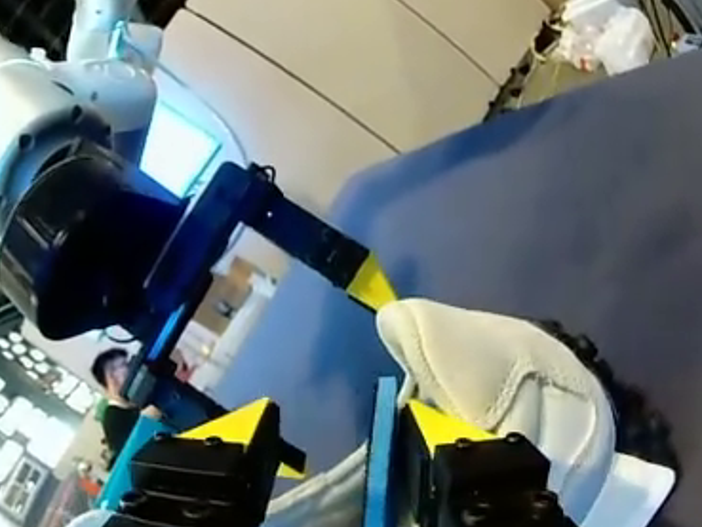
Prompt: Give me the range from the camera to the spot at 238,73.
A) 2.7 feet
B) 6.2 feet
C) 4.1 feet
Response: B)

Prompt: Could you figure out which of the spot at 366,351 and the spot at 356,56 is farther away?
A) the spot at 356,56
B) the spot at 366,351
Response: A)

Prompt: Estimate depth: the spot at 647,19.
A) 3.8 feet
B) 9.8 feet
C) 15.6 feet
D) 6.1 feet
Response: A)

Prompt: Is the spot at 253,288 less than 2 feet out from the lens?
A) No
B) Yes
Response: A)

